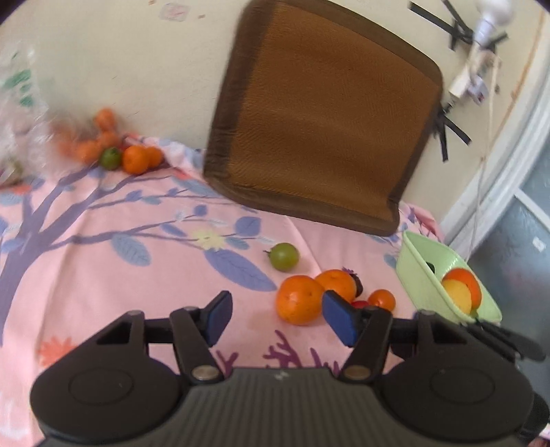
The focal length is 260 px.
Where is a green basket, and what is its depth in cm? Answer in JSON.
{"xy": [426, 292], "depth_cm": 26.6}
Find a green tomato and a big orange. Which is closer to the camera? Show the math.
Green tomato: pixel (283, 255), depth ≈ 23.2 cm
Big orange: pixel (298, 301), depth ≈ 18.1 cm
Comparison: 18.1 < 23.2
Closer: big orange
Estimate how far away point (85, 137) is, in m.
0.24
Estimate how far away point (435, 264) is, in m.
0.38
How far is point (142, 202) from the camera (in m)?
0.23
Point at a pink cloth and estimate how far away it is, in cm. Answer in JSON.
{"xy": [109, 244], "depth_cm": 17.4}
